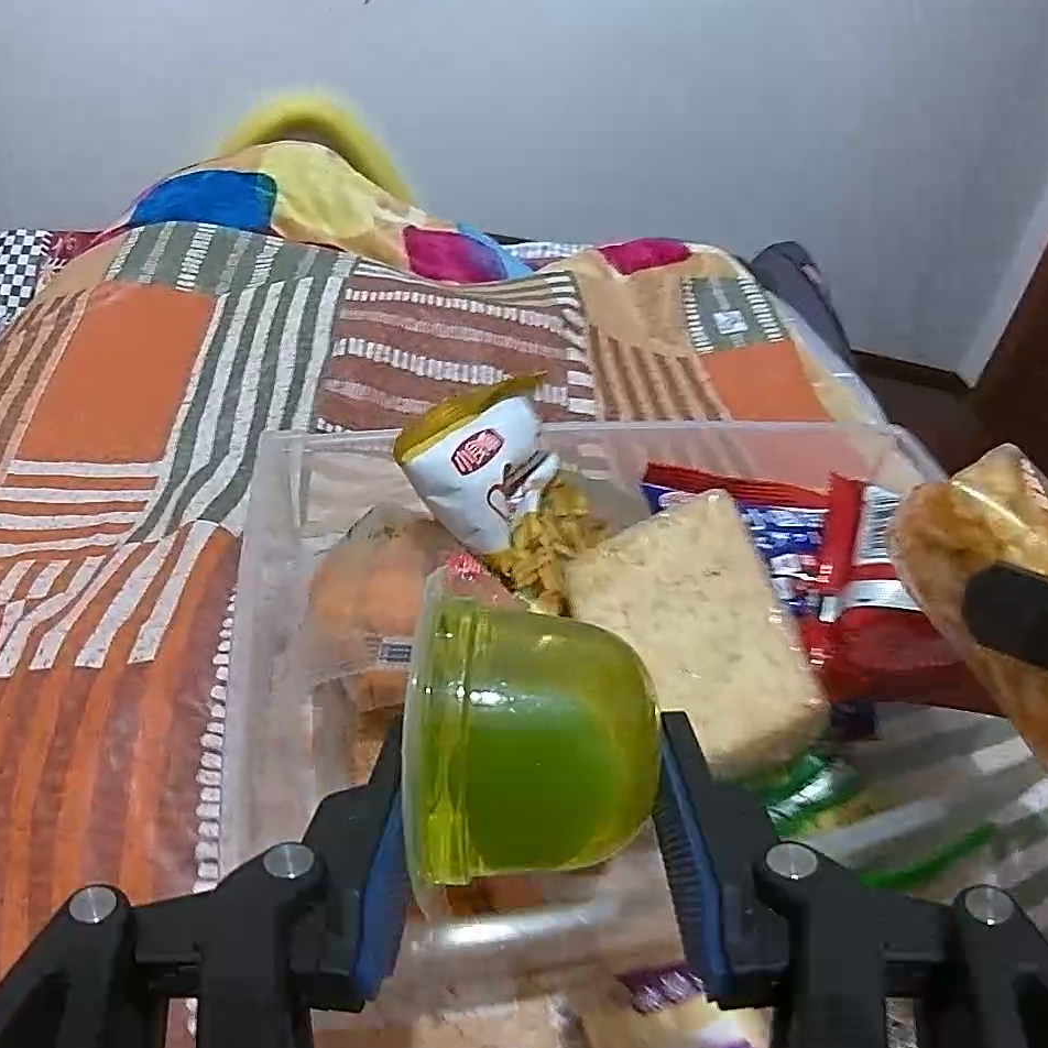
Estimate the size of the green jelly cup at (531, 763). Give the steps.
Actual size ≈ 4.3 cm
Edge pixels: (531, 610), (531, 872)
Size in the image = 872 - 610 = 262 px
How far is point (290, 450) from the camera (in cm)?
19.8
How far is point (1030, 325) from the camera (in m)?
1.629
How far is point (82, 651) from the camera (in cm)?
20.9
